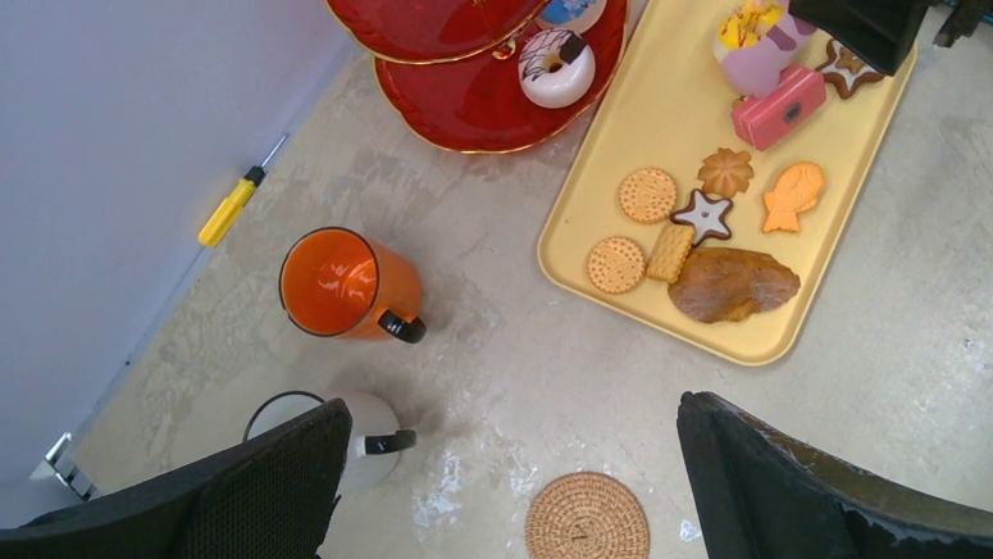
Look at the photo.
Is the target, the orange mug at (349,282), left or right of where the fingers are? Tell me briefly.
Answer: The answer is left.
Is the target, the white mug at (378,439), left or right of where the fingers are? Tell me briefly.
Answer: The answer is left.
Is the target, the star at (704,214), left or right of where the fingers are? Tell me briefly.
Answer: The answer is right.
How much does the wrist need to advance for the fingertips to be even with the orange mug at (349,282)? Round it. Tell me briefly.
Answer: About 27 cm, forward only.
